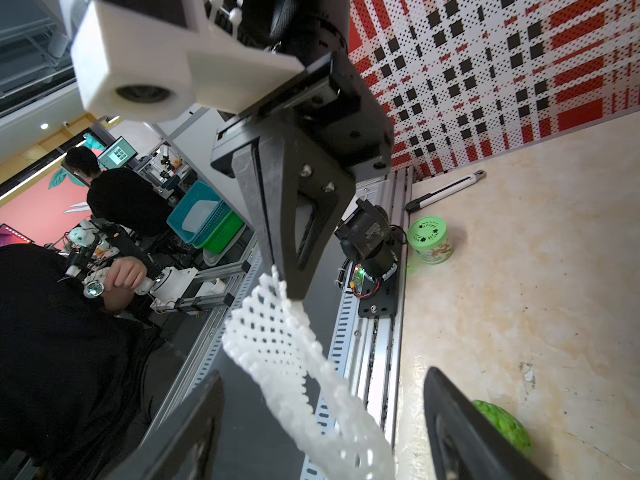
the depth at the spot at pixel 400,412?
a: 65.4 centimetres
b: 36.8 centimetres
b

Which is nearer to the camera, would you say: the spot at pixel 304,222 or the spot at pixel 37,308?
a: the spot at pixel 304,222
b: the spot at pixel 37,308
a

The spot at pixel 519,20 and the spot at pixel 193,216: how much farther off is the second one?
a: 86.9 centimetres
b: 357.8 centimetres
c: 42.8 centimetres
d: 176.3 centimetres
a

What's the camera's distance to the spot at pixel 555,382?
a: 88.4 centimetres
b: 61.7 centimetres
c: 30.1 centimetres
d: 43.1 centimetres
c

